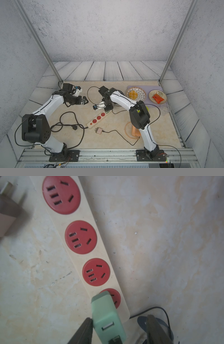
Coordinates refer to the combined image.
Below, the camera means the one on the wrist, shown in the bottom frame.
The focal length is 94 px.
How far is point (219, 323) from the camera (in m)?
0.244
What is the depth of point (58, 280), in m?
0.151
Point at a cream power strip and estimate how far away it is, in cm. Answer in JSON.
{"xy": [70, 216], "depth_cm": 10.7}
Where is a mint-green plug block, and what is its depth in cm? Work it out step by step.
Position in the image: (105, 312)
Opposite edges: (93, 325), (118, 315)
Apparent size = sqrt((118 - 93)**2 + (325 - 315)**2) = 27 px
Physical size ~ 2.5 cm
Depth = focal length * physical size / apparent size = 94 * 2.5 / 27 = 8.7 cm
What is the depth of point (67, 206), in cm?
10.4
